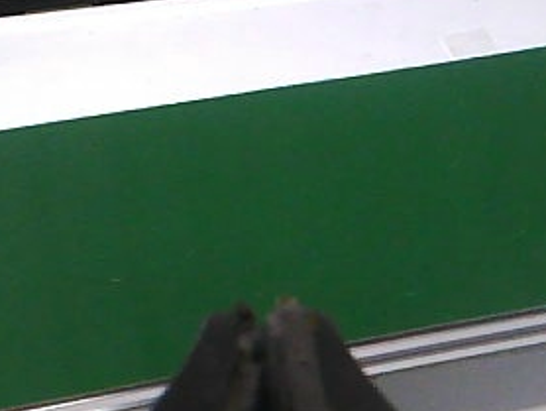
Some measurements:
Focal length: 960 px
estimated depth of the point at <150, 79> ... 56.5 centimetres
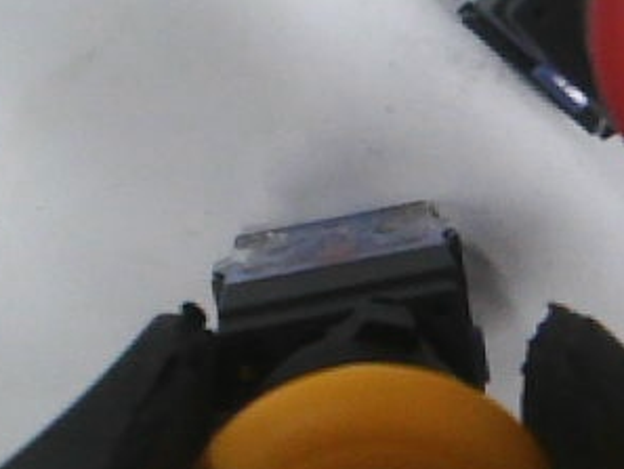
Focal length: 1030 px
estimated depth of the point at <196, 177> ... 16.5 centimetres
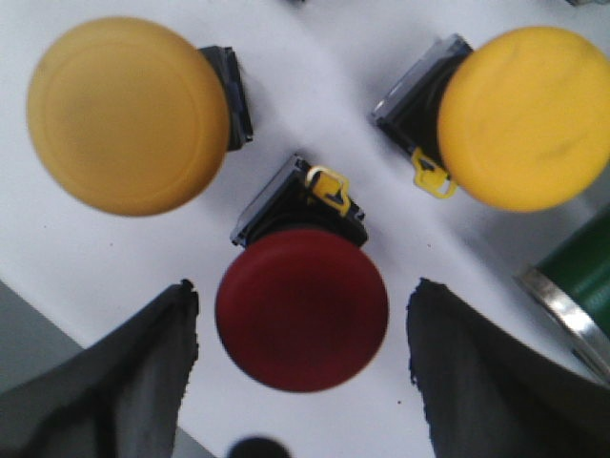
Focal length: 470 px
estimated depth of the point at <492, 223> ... 17.8 centimetres
